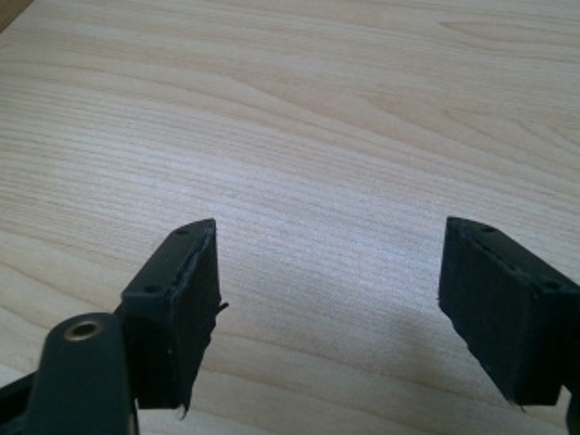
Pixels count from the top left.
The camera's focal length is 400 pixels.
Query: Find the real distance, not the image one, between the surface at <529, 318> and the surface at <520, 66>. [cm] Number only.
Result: 14.2
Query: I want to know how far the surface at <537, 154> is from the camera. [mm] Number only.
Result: 146
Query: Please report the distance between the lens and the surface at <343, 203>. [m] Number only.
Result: 0.143
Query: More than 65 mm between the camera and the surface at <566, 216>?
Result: Yes.
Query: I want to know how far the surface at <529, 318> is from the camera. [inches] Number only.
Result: 2.6
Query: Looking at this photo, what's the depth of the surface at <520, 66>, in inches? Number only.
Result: 6.6
